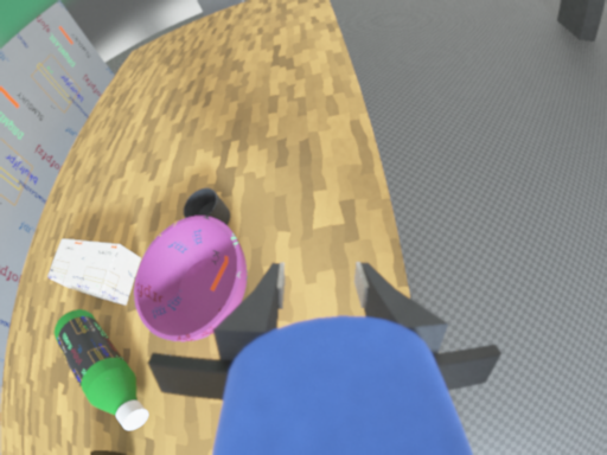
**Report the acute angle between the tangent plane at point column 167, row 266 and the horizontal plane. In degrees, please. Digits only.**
57

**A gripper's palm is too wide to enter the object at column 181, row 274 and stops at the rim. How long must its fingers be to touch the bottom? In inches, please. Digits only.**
1.7

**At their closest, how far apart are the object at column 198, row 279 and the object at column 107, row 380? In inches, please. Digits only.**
2.4

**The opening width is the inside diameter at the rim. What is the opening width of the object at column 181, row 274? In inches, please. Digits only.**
4.5

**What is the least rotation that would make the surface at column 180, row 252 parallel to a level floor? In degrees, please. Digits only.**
55

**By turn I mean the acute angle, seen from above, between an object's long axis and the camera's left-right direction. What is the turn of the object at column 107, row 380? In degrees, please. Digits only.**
34

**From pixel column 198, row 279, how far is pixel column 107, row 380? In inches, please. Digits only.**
5.7

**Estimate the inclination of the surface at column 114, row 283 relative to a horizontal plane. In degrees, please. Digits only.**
90

